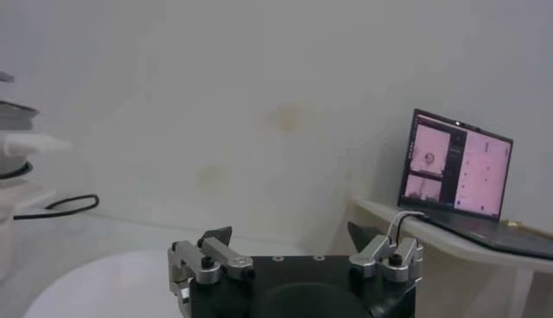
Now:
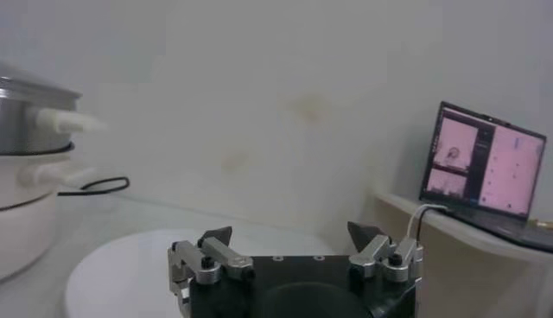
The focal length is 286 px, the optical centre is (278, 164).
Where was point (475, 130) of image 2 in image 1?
[448, 135]
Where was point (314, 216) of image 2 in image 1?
[295, 226]
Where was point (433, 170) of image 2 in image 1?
[410, 176]
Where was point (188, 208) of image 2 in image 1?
[165, 224]
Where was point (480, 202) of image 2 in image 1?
[455, 206]
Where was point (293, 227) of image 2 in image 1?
[274, 239]
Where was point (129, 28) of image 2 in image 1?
[96, 38]
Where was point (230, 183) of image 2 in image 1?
[207, 196]
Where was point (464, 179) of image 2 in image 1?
[439, 183]
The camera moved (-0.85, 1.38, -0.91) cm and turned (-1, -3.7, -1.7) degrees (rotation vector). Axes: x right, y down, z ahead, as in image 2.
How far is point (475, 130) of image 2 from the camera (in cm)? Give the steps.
In image 1: (448, 135)
Lens distortion: small
Corrected for the turn = (448, 135) rotated by (1, 3.7, 1.7) degrees = (475, 134)
Shift in y = 134 - 130 = 4 px, too small to triangulate
Depth by eye: about 73.6 cm
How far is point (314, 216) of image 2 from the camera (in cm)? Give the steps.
In image 1: (295, 226)
Lens distortion: small
Corrected for the turn = (295, 226) rotated by (1, 3.7, 1.7) degrees = (312, 222)
Shift in y = 222 - 216 = 6 px, too small to triangulate
Depth by eye: about 76.6 cm
